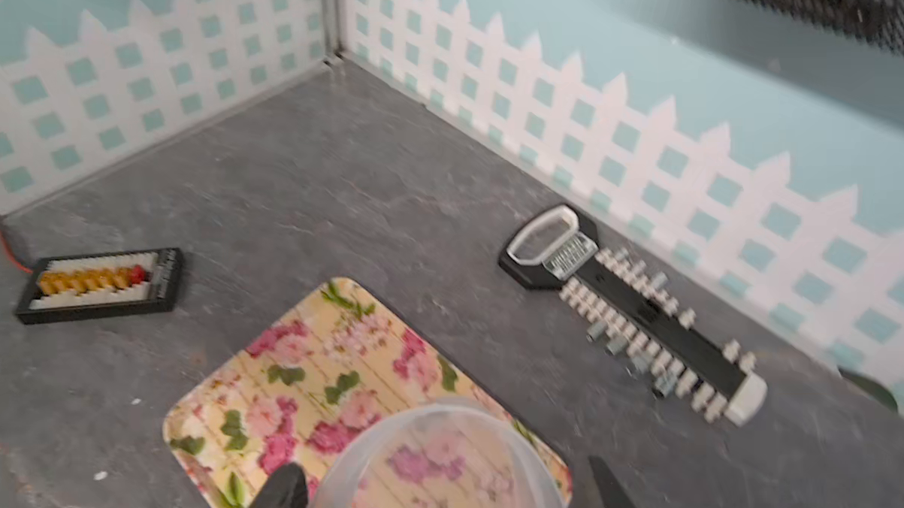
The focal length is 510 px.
Q1. To push the small connector board at (83, 286) off the nearer of the photo's left and right edges, which side of it do I poke, left or right?
A) left B) right
A1. B

Q2. From the camera's own point of view, is the small connector board at (83, 286) toward its right or left?
A) right B) left
A2. B

